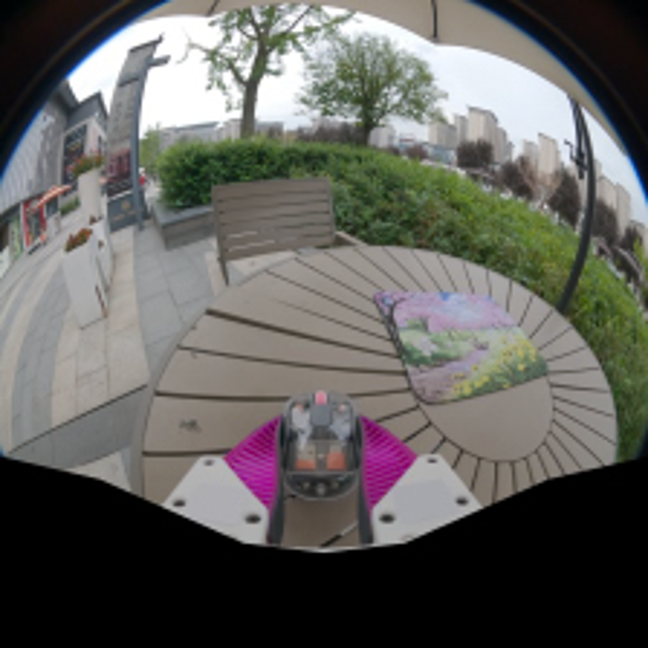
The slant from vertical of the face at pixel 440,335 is 88 degrees.
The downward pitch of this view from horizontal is 38 degrees.
